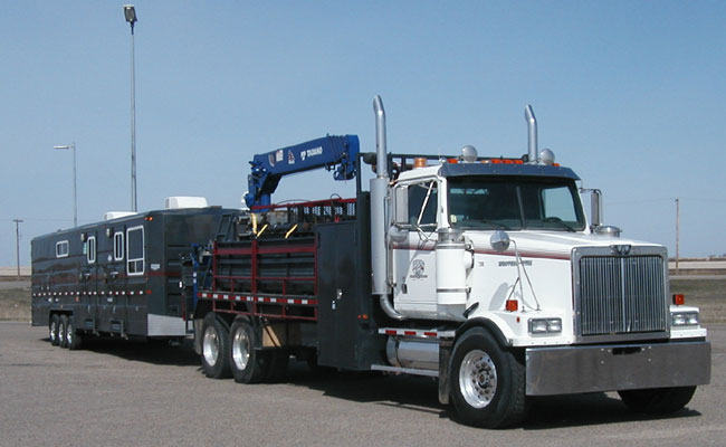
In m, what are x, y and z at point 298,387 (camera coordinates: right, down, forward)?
(-1.03, 2.62, 15.41)

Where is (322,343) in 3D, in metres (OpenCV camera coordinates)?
(-0.58, 1.72, 13.79)

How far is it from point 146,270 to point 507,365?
10.9 m

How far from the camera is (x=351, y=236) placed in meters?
13.1

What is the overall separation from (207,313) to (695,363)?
31.0 ft

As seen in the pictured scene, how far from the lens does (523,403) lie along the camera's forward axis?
10258 millimetres

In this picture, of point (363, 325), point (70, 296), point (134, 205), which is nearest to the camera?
point (363, 325)

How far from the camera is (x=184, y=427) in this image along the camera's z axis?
10922 millimetres

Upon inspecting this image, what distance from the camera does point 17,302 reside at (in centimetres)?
5222

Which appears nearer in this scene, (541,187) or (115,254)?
(541,187)

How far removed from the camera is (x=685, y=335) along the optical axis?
434 inches

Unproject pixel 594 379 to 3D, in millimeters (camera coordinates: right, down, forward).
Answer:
(2490, 1674, 10328)

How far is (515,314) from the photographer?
34.1 feet

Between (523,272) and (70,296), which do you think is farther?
(70,296)

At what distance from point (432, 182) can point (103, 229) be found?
12278 mm

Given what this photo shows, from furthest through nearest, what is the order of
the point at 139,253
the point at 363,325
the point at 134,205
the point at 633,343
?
the point at 134,205 → the point at 139,253 → the point at 363,325 → the point at 633,343

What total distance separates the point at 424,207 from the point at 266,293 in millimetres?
4456

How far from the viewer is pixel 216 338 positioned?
17.0 meters

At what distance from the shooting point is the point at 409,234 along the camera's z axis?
1211 centimetres

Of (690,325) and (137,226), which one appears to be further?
(137,226)

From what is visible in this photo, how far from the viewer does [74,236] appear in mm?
24156

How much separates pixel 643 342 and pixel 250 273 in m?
7.19

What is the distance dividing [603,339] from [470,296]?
1674 millimetres
